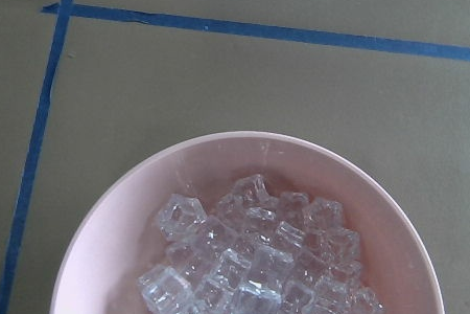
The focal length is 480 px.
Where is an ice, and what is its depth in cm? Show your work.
Position in the image: (182, 211)
Edges: (160, 229), (198, 199)
Apparent size = sqrt((198 - 160)^2 + (229 - 199)^2) = 48 px
True size ≈ 3.1 cm
Distance = focal length * true size / apparent size = 480 * 3.1 / 48 = 31.0 cm
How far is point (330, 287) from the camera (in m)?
0.301
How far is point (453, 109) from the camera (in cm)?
35.2
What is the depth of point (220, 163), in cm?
29.2
